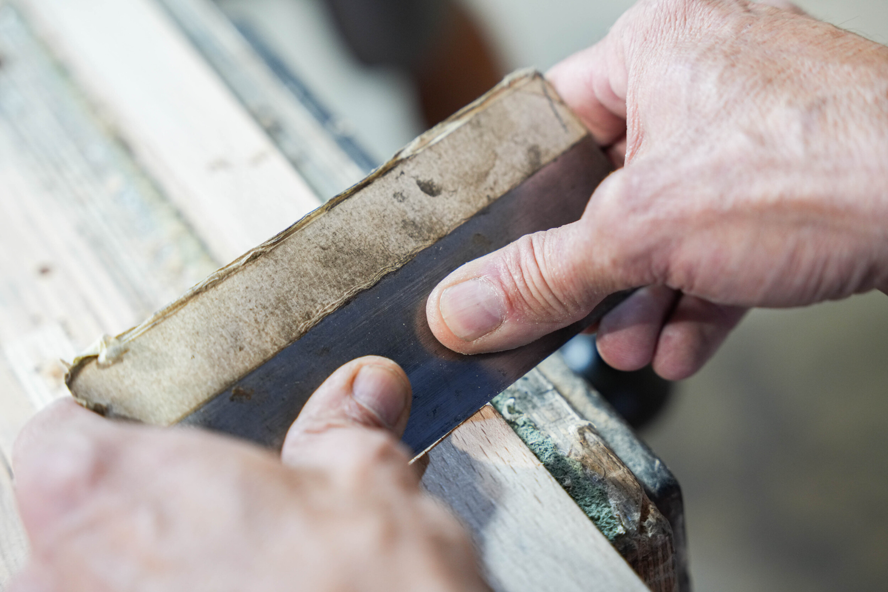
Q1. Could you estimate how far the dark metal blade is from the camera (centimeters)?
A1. 16.7

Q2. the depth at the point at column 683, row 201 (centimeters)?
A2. 15.2

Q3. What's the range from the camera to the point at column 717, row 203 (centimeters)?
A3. 15.0

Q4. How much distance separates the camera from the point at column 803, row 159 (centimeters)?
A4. 15.0

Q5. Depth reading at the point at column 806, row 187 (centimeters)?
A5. 14.8

